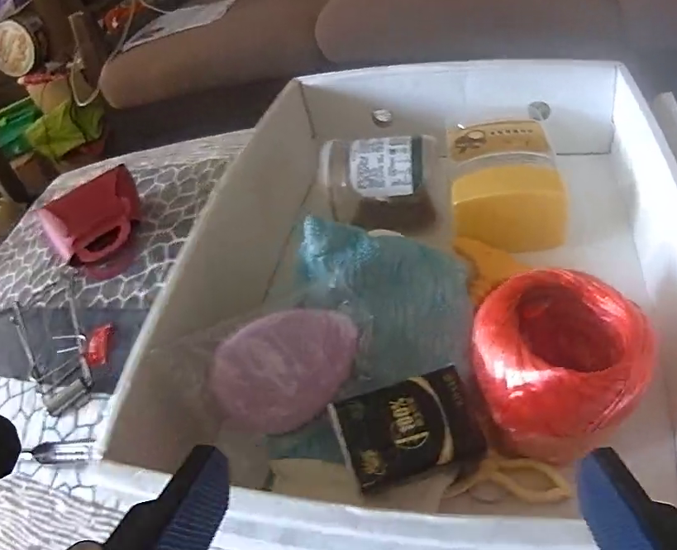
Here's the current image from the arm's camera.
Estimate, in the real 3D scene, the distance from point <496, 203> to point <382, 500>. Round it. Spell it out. Twenty-one centimetres.
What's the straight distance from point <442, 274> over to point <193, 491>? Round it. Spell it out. Twenty-five centimetres.
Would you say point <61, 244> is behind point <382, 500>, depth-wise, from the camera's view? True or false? True.
